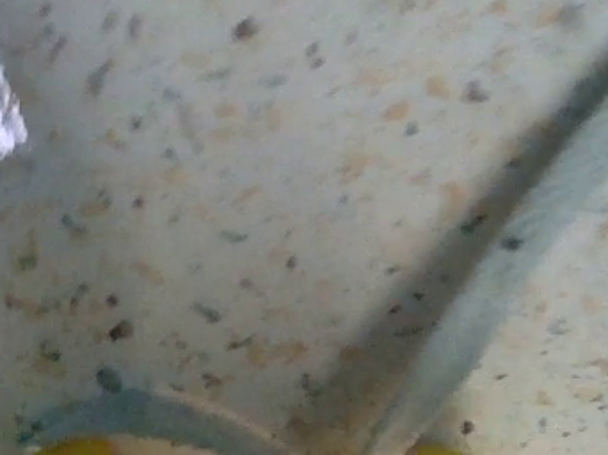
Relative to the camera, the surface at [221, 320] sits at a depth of 0.085 metres.
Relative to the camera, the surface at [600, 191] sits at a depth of 0.082 metres.
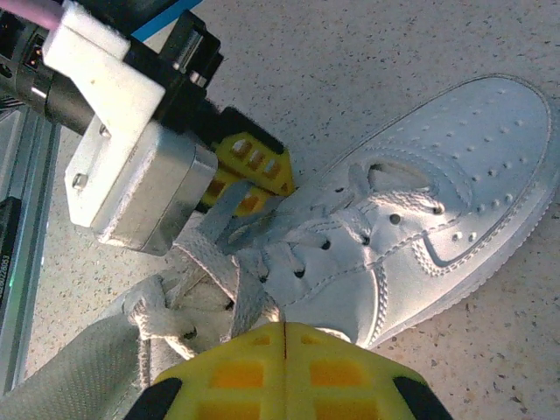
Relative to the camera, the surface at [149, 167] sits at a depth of 0.100 metres.
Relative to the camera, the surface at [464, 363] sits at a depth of 0.153 metres.
